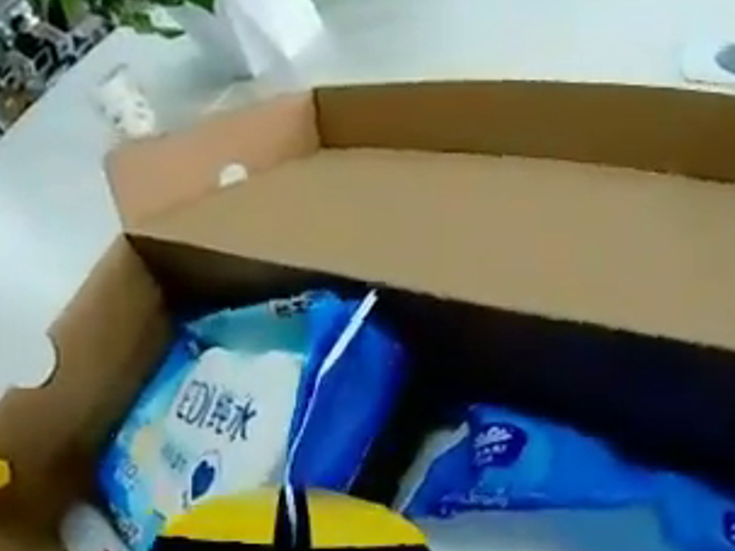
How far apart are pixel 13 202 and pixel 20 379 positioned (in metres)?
0.474

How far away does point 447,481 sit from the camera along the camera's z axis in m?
0.132

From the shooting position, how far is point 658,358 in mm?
102

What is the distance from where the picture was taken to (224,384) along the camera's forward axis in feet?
0.575

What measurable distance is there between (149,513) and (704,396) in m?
0.184

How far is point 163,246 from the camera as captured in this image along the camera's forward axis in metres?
0.203

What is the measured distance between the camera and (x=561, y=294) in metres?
0.120

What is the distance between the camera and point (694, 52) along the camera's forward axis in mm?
277

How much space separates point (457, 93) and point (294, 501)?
0.737 ft

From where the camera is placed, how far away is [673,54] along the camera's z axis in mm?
285

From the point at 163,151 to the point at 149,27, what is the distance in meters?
0.312

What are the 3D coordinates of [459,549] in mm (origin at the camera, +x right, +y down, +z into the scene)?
(35, 96, 162)

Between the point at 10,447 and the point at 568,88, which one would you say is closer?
the point at 10,447

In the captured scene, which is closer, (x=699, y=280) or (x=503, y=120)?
(x=699, y=280)

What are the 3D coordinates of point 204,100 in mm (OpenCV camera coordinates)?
(-184, -202, 549)

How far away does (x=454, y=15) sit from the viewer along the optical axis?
0.439 metres

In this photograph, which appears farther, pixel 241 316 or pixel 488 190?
pixel 488 190

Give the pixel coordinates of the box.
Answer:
(561, 229)
